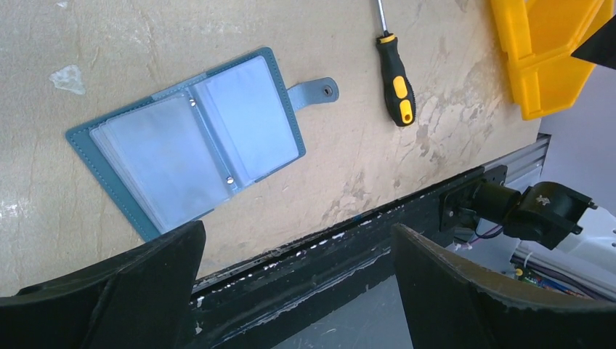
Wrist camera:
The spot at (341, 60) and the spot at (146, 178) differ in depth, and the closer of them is the spot at (146, 178).
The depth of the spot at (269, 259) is 0.329 m.
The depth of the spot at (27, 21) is 0.173 m.
